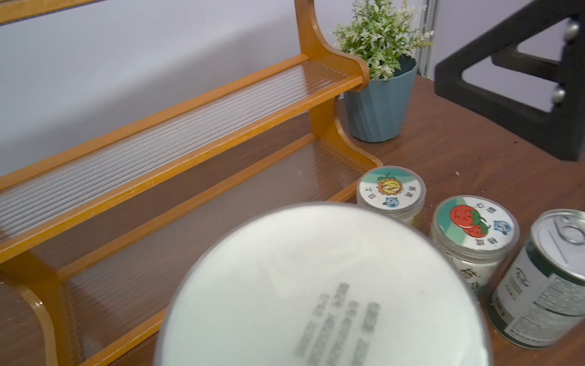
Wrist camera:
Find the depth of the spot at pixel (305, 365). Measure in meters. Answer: Around 0.060 m
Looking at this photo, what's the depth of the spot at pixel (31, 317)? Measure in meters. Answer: Around 0.395 m
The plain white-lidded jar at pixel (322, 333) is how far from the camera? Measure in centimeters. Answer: Around 6.4 cm
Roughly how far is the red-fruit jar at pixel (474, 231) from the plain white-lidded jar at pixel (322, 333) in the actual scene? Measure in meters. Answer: Around 0.275 m
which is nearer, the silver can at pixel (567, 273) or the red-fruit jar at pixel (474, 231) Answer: The silver can
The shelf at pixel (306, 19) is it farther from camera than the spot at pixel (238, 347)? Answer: Yes
